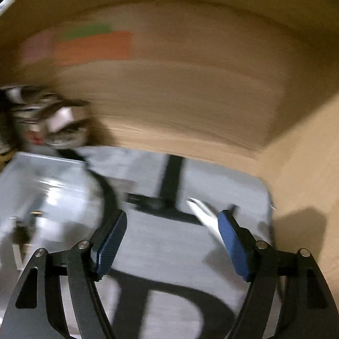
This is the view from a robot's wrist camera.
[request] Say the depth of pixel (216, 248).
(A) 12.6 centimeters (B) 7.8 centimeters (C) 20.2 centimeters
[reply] (C)
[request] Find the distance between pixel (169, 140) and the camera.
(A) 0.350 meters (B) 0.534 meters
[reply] (A)
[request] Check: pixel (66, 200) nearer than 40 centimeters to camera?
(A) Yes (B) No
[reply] (A)
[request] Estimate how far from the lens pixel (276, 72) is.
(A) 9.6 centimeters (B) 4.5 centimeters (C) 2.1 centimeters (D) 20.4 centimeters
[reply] (D)
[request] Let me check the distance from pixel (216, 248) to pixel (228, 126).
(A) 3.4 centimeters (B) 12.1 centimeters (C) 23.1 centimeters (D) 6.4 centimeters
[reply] (C)
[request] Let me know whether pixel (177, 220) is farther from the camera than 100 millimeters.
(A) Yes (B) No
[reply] (A)
